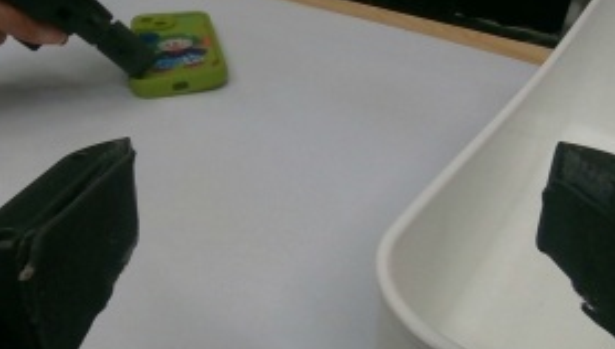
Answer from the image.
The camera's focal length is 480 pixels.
**Kindly provide the distance between the spot at [173, 89] and the spot at [456, 115]. In m, please. Round it.**
0.21 m

**Distance from the spot at [284, 308] to the spot at [259, 303]? In m, please. Round it.**
0.01 m

**Camera-to-spot at [443, 151] range? In m, please. Round it.**
0.31 m

**Is it the spot at [456, 115] or the spot at [118, 215] that's closer to the camera?**
the spot at [118, 215]

**What's the depth to the spot at [173, 89]? In m, please. Round it.**
0.35 m

**What's the z-distance of the spot at [284, 308] from the camera? In m, please. Round it.**
0.21 m

**Depth reading at the spot at [350, 294]? In m, please. Round it.**
0.22 m

**depth from camera for the spot at [259, 303]
In m, please. Round it.**
0.21 m

